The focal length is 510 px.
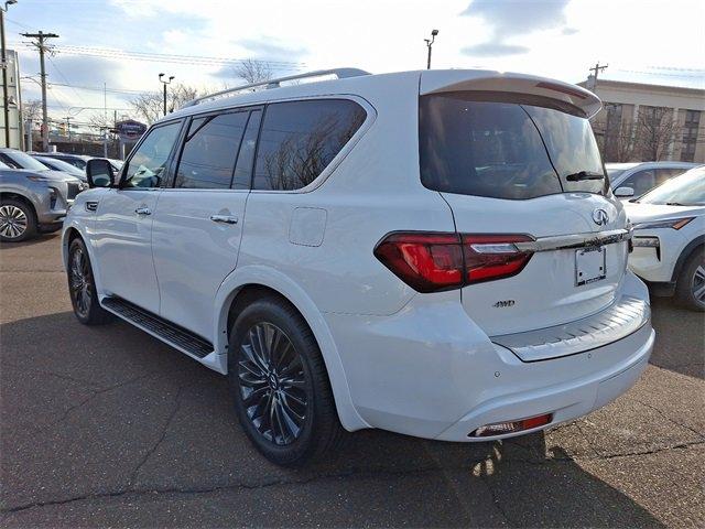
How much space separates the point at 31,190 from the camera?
9664 millimetres

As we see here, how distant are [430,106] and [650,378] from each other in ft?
9.63

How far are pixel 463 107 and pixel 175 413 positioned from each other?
7.98 ft

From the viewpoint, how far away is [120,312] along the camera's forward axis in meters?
3.94

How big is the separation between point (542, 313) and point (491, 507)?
934mm

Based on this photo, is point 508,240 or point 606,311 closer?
point 508,240

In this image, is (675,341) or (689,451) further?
(675,341)

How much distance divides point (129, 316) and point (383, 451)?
7.14 feet

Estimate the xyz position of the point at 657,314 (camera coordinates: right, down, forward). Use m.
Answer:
(3.23, 0.53, 5.44)

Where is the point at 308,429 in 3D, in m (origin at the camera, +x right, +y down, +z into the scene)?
(-0.20, 0.77, 2.38)

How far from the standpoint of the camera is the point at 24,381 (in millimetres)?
3545

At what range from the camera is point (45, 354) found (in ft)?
13.3

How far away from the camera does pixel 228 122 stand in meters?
3.14

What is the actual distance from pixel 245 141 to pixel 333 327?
1354 millimetres

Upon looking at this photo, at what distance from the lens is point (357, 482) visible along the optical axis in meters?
2.53

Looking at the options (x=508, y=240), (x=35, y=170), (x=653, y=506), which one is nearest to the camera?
(x=508, y=240)

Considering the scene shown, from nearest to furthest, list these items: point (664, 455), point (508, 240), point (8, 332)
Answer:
point (508, 240)
point (664, 455)
point (8, 332)

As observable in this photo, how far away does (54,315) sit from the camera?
510 centimetres

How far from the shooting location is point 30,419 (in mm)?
3051

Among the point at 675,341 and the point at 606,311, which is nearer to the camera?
the point at 606,311

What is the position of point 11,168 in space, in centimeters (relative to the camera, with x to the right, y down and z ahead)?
(-673, -190, 1012)

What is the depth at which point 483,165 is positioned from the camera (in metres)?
2.19

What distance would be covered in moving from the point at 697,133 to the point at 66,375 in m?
78.1
